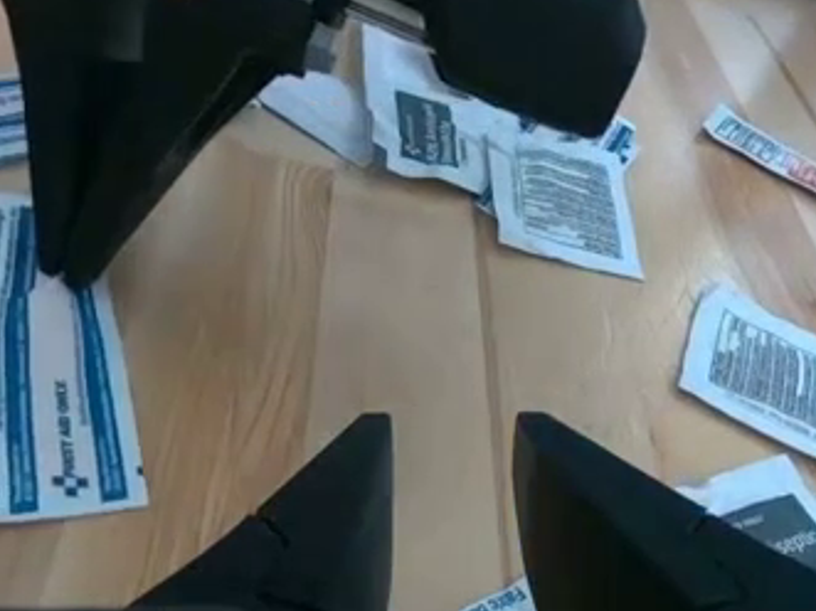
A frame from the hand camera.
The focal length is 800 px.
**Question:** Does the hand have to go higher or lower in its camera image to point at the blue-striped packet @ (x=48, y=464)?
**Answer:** down

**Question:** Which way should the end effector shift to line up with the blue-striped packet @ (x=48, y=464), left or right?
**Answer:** left

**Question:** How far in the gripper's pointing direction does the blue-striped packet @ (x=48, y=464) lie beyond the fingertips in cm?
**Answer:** 3.9 centimeters

